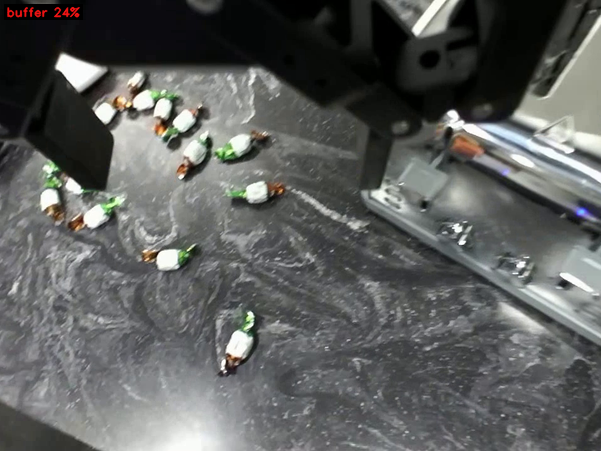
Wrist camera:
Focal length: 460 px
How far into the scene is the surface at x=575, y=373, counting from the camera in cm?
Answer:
38 centimeters
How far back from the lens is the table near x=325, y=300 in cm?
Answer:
44 centimeters
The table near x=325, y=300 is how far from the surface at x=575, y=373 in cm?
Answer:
23 centimeters
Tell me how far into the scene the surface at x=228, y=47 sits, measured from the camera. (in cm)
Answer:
8 centimeters
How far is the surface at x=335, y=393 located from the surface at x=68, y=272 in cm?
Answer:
31 centimeters
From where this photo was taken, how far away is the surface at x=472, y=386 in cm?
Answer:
39 centimeters
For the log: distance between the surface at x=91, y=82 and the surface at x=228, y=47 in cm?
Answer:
59 centimeters
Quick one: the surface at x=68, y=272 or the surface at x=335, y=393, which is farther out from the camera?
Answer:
The surface at x=68, y=272
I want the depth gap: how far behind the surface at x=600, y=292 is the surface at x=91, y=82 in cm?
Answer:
32 centimeters
